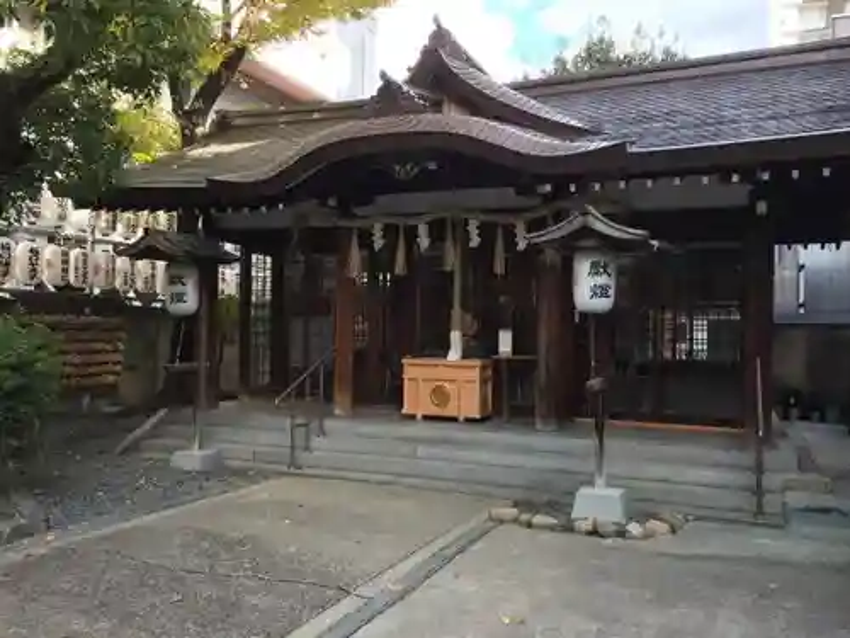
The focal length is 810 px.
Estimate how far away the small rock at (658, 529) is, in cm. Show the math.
Opposite edges: (644, 527), (671, 527)
Physical size ≈ 24.1 cm
Size in pixels = 671 − 644 = 27 px
Distance from the camera = focal length × physical size / size in pixels = 810 × 24.1 / 27 = 723.0 cm
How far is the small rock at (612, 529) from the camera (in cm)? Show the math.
Opposite edges: (596, 528), (625, 528)
Physical size ≈ 25.1 cm
Size in pixels = 625 − 596 = 29 px
Distance from the camera = focal length × physical size / size in pixels = 810 × 25.1 / 29 = 701.1 cm
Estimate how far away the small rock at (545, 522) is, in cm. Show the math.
Opposite edges: (530, 521), (560, 524)
Physical size ≈ 27.3 cm
Size in pixels = √((560 − 530)² + (524 − 521)²) = 30 px
Distance from the camera = focal length × physical size / size in pixels = 810 × 27.3 / 30 = 737.1 cm
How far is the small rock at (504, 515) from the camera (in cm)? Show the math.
Opposite edges: (488, 514), (520, 514)
Physical size ≈ 29.1 cm
Size in pixels = 520 − 488 = 32 px
Distance from the camera = focal length × physical size / size in pixels = 810 × 29.1 / 32 = 736.6 cm
